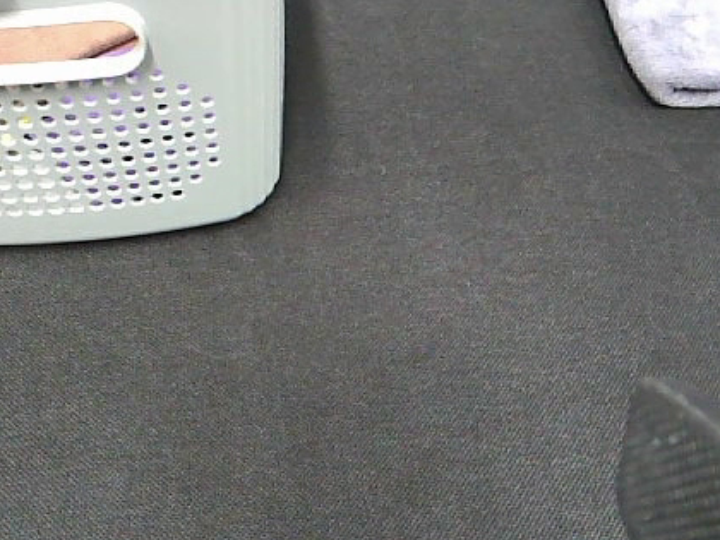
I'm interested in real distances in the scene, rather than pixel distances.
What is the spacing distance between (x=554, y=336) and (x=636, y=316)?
0.144ft

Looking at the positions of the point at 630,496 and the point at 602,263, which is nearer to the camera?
the point at 630,496

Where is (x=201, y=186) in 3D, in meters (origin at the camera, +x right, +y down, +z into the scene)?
(-0.080, -0.043, 0.423)

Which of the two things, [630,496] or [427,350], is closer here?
[630,496]

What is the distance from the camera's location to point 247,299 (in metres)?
0.43

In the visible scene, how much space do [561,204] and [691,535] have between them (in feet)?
1.26

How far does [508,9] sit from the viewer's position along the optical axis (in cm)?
58.0

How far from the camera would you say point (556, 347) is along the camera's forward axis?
42.1 cm

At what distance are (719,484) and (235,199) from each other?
14.24 inches

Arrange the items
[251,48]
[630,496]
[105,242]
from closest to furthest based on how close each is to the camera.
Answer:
[630,496]
[251,48]
[105,242]

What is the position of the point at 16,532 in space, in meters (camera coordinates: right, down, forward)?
(-0.144, 0.110, 0.354)

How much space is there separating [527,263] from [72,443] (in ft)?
0.79

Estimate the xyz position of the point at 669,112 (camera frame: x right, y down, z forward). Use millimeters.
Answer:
(186, -96, 526)

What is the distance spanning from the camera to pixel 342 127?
50.6cm

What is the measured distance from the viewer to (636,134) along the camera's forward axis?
51.3 centimetres

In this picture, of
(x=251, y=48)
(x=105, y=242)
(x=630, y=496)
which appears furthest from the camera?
(x=105, y=242)

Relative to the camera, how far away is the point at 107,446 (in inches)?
14.91

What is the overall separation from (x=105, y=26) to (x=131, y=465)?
0.19 meters

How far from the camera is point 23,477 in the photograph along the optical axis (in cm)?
36.9

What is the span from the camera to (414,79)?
53.3 centimetres

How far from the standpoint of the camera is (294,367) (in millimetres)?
407

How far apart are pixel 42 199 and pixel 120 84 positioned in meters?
0.09

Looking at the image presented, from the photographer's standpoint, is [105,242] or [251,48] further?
[105,242]
